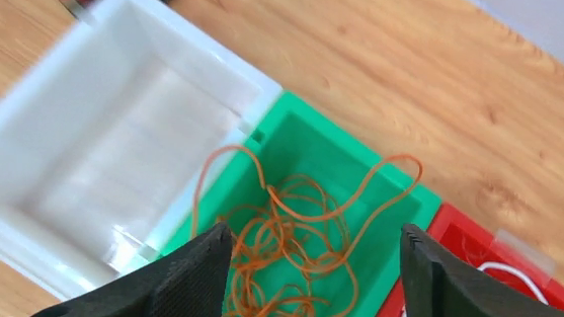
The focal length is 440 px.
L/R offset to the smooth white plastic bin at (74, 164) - left by 17.9 centimetres
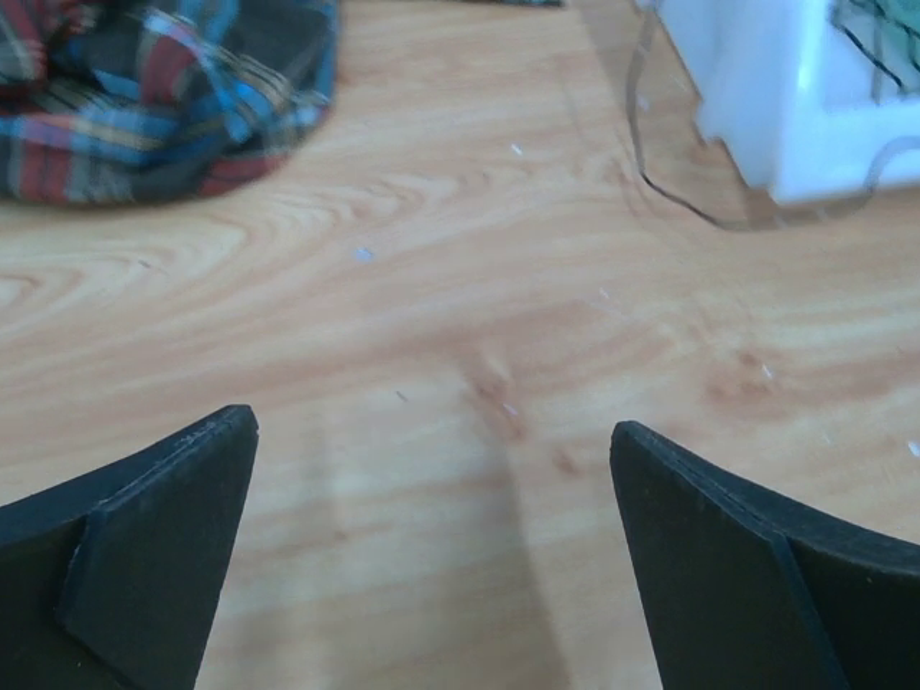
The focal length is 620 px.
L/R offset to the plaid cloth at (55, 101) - left by 16.3 centimetres
